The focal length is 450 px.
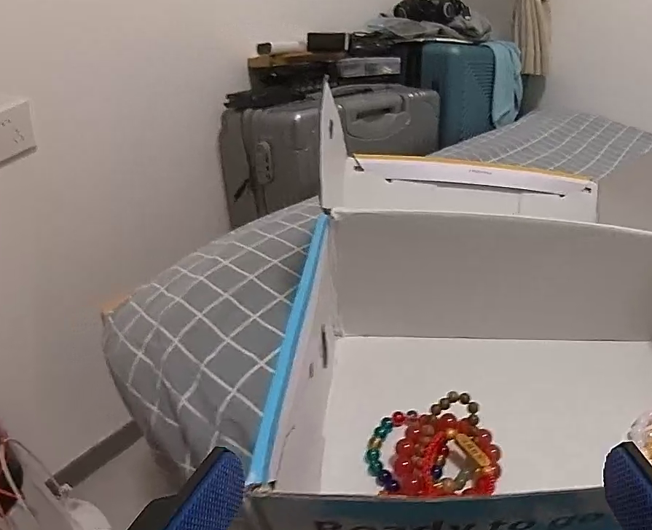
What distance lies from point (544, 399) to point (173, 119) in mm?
835

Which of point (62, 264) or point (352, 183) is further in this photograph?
point (62, 264)

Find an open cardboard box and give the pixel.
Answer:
(309, 362)

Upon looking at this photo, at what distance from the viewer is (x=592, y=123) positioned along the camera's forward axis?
1.083m

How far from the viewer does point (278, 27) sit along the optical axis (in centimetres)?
92.4

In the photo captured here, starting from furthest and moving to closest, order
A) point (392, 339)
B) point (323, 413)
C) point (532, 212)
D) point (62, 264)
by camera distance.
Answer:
point (62, 264) → point (532, 212) → point (392, 339) → point (323, 413)

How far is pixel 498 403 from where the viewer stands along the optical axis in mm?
314

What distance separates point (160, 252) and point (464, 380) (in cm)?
76.2

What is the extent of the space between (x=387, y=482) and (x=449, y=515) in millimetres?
121

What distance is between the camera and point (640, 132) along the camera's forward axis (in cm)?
101.4

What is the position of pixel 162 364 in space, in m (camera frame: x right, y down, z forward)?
(-0.162, 0.089, 0.409)

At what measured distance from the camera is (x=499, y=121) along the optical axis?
1.158 meters

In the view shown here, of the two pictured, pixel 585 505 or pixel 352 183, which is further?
pixel 352 183

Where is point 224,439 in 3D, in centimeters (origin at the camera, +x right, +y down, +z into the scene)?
(-8.6, 13.3, 33.2)

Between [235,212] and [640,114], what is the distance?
1.152m

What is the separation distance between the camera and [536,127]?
3.473 ft

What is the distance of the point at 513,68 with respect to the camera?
3.650ft

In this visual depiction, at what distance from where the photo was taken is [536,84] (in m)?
1.254
